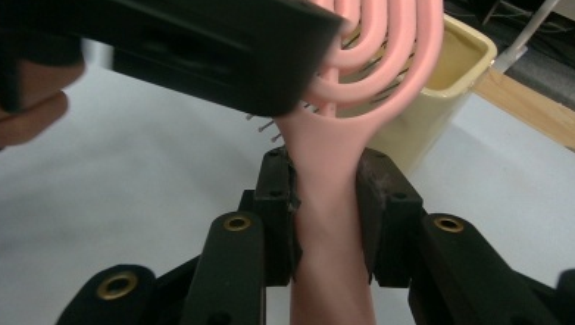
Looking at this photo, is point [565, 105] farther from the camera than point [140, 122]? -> Yes
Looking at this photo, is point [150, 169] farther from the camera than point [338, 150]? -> Yes
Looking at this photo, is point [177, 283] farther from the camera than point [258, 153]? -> No
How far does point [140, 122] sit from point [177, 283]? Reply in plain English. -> The straight-line distance between point [177, 283] and point [140, 122] is 23.7 cm.
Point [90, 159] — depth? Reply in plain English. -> The camera depth at point [90, 159] is 24.6 cm.
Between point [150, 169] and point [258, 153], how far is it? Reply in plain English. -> Measured point to point, point [258, 153] and point [150, 169] are 8.3 cm apart.
